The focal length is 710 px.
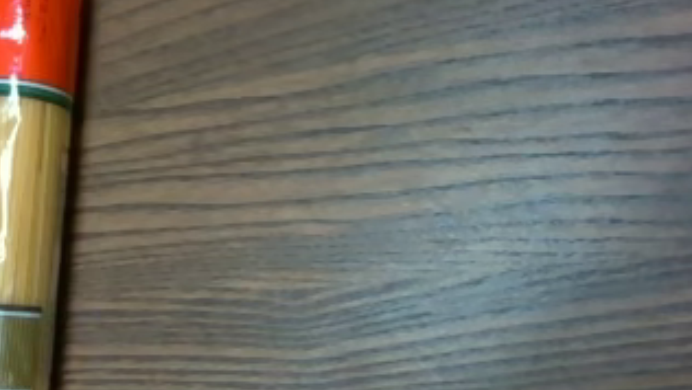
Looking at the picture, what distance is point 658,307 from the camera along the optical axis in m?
0.210

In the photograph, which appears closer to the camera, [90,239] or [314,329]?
[314,329]

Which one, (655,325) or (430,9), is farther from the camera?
(430,9)

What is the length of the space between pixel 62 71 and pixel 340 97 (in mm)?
99

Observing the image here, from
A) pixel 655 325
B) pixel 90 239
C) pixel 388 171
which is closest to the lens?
pixel 655 325

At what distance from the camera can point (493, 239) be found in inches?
8.73

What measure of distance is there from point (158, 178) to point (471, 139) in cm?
10.7

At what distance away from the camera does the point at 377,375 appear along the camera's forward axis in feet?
0.729

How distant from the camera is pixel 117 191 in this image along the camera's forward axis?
252 mm

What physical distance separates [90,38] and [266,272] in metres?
0.114

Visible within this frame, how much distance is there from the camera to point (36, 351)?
0.230 m

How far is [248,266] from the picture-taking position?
237 mm

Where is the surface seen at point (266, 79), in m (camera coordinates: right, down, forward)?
(-0.028, -0.039, 0.246)

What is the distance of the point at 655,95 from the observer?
8.63 inches

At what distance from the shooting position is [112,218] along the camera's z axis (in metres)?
0.251

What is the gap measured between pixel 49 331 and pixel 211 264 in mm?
64

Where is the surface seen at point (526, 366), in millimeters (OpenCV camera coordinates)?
(52, 51, 214)

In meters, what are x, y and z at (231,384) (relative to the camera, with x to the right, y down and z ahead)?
(-0.039, 0.064, 0.232)

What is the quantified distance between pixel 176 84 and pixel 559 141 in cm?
12.8

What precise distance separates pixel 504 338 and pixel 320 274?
5.9 centimetres

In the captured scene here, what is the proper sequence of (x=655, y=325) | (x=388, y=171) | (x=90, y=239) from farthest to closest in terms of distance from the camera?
(x=90, y=239)
(x=388, y=171)
(x=655, y=325)

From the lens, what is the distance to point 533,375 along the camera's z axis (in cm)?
21.3

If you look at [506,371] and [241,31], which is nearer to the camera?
[506,371]
